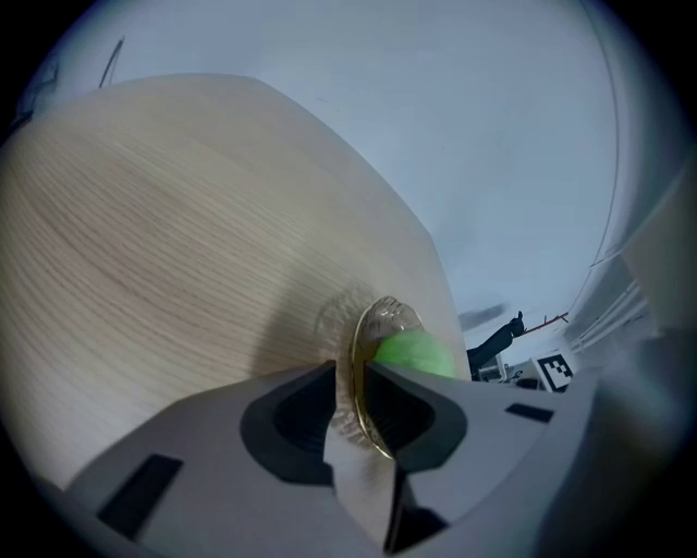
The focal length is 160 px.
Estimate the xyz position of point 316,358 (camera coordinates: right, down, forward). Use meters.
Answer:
(-0.024, 0.056, 0.111)

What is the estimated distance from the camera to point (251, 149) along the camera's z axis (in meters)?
0.145

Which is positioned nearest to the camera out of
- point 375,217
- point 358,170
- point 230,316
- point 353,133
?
point 230,316

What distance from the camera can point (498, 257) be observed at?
0.827 m

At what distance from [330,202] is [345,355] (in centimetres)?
19.3

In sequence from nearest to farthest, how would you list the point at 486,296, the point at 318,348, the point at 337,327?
the point at 318,348
the point at 337,327
the point at 486,296

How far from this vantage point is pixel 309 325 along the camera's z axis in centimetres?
11.9

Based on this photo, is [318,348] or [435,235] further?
[435,235]

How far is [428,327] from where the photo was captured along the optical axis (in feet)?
0.889

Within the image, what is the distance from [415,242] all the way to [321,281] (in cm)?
40.0

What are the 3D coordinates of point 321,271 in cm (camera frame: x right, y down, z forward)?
(-2.5, -0.8, 15.0)

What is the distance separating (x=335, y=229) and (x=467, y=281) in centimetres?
121.5

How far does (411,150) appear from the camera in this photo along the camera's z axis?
49.3cm

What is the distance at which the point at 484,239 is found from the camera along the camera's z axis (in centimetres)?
74.8

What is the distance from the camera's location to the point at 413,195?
0.638m

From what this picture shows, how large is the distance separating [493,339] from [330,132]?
5.846 feet

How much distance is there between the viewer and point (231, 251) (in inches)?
3.82

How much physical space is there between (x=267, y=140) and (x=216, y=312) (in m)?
0.240

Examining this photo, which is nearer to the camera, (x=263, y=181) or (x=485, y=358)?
(x=263, y=181)

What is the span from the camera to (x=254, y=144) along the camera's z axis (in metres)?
0.153

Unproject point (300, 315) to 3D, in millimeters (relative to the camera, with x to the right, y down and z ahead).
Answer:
(-36, 26, 116)

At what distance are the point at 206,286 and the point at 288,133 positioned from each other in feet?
0.987
